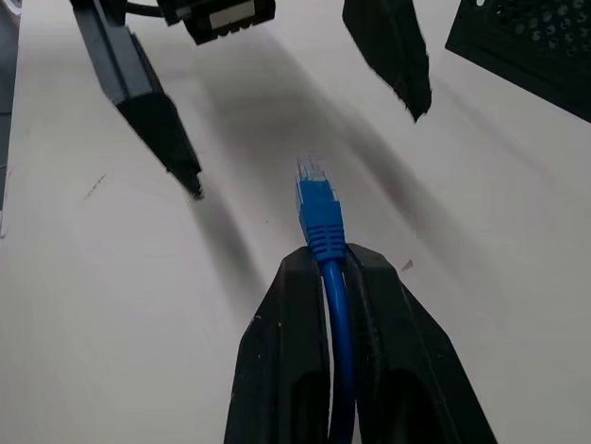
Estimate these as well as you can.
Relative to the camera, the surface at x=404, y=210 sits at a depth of 17.1 cm.
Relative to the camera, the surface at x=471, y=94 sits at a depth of 22.4 cm.
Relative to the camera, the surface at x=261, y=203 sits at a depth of 17.1 cm.
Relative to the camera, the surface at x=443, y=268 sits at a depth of 15.4 cm.
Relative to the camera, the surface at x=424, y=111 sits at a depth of 12.2 cm.
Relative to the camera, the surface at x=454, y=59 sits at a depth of 24.6 cm.
